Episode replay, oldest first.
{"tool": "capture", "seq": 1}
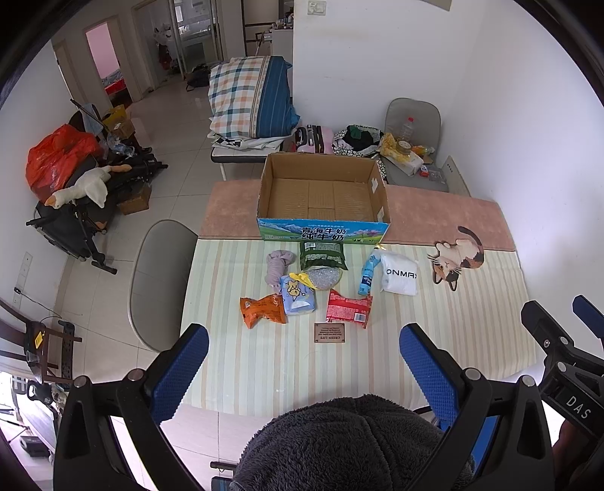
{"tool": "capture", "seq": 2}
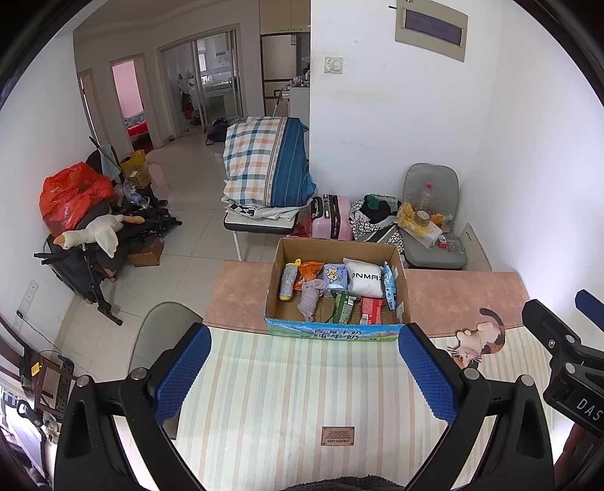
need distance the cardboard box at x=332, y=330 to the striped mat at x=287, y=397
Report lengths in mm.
about 194 mm
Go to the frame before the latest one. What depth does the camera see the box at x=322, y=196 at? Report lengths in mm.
about 712 mm
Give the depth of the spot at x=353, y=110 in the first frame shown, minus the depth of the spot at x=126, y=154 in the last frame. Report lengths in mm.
-1362 mm
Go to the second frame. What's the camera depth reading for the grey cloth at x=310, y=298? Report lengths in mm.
about 590 mm
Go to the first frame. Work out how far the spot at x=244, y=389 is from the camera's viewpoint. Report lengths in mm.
about 472 mm
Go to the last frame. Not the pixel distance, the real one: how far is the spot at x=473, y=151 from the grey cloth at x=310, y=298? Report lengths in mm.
about 1300 mm
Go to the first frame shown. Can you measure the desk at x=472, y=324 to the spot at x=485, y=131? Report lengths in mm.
about 960 mm
